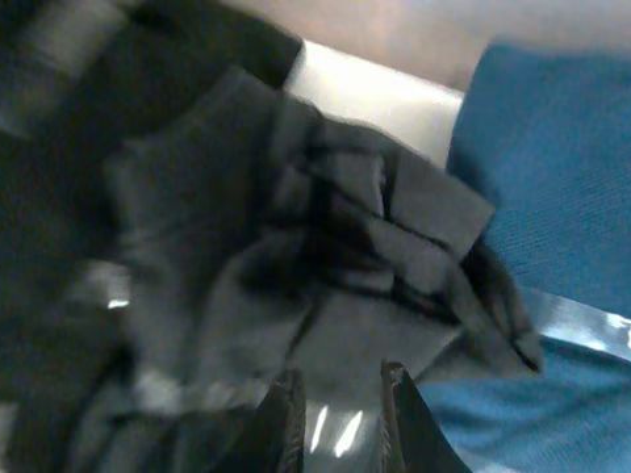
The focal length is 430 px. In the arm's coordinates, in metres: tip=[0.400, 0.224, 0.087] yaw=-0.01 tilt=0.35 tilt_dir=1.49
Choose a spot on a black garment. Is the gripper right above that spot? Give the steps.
Black garment: pixel (9, 217)
Going straight down, the gripper lands at: (320, 350)
Error right in the picture ≈ -0.082 m
Error up in the picture ≈ 0.037 m
Picture right, in the arm's axes = (cos(yaw), sin(yaw)) = (cos(-0.01), sin(-0.01)) = (1.000, -0.010)
Picture up, in the arm's axes = (-sin(yaw), cos(yaw)) = (0.010, 1.000)
Move = error right × picture right + error up × picture up = -0.082 × (1.000, -0.010) + 0.037 × (0.010, 1.000) = (-0.082, 0.038) m
Goal = tip + move = (0.400, 0.224) + (-0.082, 0.038) = (0.318, 0.262) m
Length of the move = √((-0.082)² + 0.038²) = 0.090 m
Lined up (within 0.02 m)? 0.090 ≥ 0.02, so no
